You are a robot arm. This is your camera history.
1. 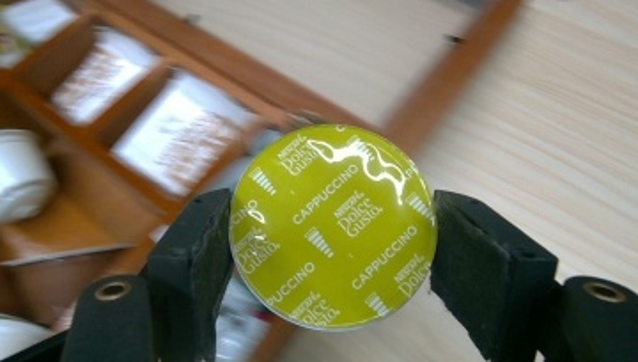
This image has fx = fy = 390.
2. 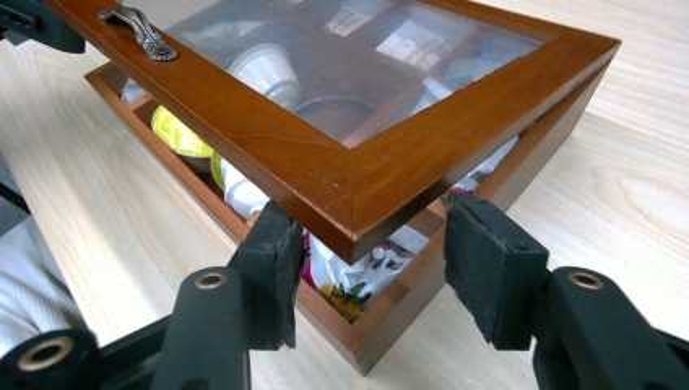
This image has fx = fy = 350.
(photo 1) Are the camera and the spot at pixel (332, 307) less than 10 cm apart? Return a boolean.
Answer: True
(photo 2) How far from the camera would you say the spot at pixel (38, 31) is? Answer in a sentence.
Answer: The distance from the camera to the spot at pixel (38, 31) is 19.8 cm.
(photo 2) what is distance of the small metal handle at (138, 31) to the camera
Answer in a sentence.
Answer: Measured from the camera, the small metal handle at (138, 31) is 15.9 cm away.
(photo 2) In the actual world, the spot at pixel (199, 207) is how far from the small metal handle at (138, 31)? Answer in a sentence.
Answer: As the crow flies, the spot at pixel (199, 207) to the small metal handle at (138, 31) is 10.5 cm.
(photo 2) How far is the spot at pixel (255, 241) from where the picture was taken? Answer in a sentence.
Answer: The spot at pixel (255, 241) has a depth from the camera of 7.2 cm.
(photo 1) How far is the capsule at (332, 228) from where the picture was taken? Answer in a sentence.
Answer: From where the picture was taken, the capsule at (332, 228) is about 8.4 cm away.
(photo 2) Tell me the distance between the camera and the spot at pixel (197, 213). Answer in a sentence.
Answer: Seen from the camera, the spot at pixel (197, 213) lies at a depth of 22.2 cm.
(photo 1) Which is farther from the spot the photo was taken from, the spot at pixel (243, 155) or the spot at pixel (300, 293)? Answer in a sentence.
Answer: From the camera's viewpoint, the farther of the spot at pixel (243, 155) and the spot at pixel (300, 293) is the spot at pixel (243, 155).
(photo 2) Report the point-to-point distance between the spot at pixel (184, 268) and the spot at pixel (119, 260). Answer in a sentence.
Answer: The spot at pixel (184, 268) and the spot at pixel (119, 260) are 4.4 cm apart.
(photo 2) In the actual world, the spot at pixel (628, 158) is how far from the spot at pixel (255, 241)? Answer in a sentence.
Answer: A string stretched from the spot at pixel (628, 158) to the spot at pixel (255, 241) would measure 23.0 cm.
